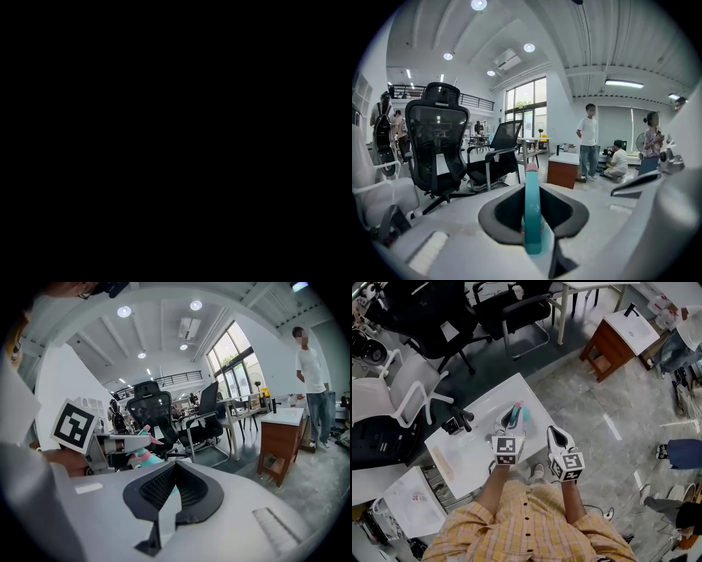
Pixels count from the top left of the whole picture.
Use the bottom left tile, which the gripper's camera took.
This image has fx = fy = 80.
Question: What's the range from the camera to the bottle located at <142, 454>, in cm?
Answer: The bottle located at <142, 454> sits about 19.4 centimeters away.

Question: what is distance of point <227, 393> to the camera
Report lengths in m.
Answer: 4.067 meters, roughly.

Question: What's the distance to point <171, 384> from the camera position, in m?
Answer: That's 5.713 meters.

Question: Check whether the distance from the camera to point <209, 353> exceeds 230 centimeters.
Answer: yes

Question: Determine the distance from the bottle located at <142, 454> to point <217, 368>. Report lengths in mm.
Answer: roughly 5748 millimeters

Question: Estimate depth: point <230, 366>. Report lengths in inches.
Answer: Close to 126.9 inches.

